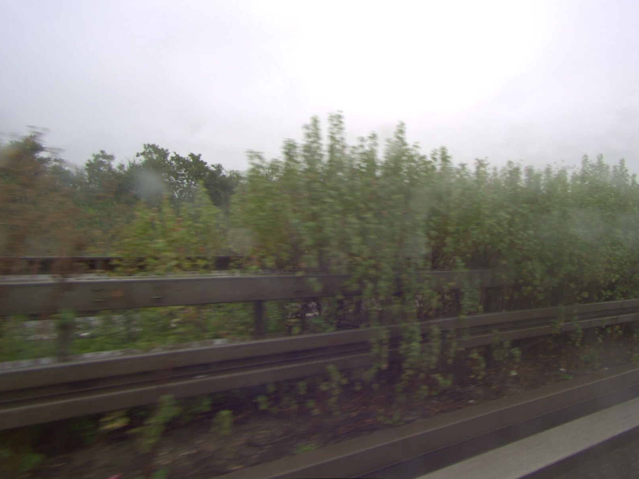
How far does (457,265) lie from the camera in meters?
3.39

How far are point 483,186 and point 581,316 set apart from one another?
1931 mm

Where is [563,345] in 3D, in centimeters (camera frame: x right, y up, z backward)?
(290, -121, -453)

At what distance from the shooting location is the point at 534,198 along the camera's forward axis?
421 centimetres

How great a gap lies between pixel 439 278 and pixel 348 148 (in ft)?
4.54

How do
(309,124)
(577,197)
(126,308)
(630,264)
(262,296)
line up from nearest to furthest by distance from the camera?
(126,308), (262,296), (309,124), (577,197), (630,264)

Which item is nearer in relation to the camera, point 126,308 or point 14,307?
point 14,307

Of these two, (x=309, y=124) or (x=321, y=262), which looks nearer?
(x=321, y=262)

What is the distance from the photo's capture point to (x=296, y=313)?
10.3 ft

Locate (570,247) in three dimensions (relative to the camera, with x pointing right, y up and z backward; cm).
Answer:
(265, -8, -403)

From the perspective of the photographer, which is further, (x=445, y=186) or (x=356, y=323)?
(x=445, y=186)

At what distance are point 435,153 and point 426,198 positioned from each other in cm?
103

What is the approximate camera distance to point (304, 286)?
3050 mm

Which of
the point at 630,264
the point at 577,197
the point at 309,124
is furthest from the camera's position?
the point at 630,264

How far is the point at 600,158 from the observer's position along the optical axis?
198 inches

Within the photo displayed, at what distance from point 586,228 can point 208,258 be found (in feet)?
14.0

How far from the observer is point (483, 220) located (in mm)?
3977

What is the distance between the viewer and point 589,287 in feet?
15.5

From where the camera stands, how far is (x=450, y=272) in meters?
3.63

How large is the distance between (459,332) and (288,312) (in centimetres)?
170

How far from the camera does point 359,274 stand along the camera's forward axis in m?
2.96

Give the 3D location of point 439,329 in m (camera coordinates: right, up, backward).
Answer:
(1.01, -0.72, -3.24)

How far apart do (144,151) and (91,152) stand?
3245 millimetres
